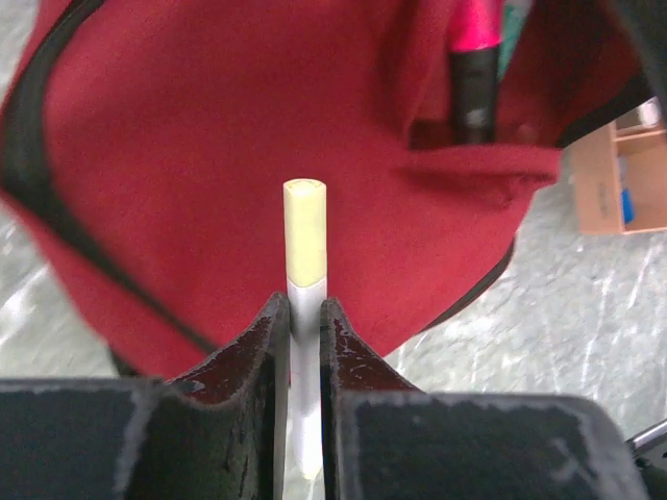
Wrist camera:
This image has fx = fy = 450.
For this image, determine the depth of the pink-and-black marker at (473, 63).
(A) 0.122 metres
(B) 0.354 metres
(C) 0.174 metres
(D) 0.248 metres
D
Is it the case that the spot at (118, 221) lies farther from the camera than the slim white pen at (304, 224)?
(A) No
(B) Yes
B
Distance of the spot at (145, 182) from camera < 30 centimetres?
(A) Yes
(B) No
A
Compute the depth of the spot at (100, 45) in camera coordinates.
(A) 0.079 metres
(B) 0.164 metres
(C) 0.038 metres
B
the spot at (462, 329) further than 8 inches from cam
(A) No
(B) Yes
B
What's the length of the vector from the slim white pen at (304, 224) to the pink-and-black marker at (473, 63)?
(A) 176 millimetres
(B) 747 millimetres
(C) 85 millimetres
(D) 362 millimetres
A
